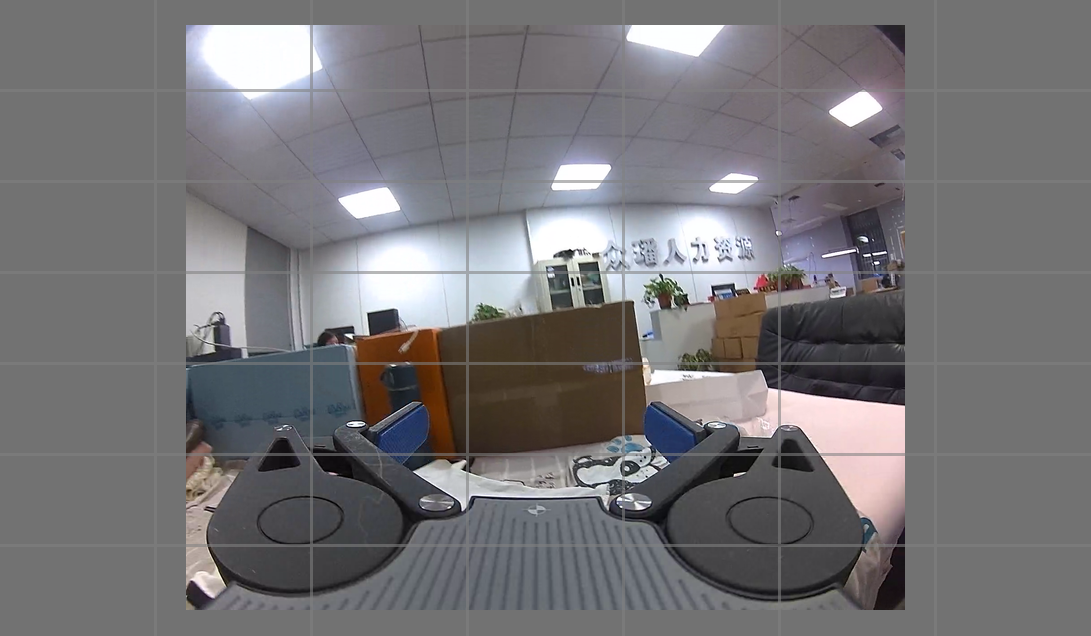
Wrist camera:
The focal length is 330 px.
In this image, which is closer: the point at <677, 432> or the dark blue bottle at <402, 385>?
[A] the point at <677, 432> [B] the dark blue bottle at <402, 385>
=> A
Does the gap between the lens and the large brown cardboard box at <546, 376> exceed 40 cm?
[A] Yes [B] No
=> A
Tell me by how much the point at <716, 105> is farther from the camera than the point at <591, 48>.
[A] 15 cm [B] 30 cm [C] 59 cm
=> C
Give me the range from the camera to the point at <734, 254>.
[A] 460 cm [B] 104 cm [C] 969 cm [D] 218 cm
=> A
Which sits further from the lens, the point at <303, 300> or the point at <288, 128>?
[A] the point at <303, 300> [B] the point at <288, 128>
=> A
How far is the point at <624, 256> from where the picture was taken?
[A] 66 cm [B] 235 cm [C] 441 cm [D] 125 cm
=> C
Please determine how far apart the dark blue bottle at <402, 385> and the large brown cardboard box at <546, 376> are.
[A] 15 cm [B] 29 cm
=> B
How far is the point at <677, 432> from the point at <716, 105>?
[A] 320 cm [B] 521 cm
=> A
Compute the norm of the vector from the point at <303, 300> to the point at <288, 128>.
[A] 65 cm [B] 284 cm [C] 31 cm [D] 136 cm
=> B
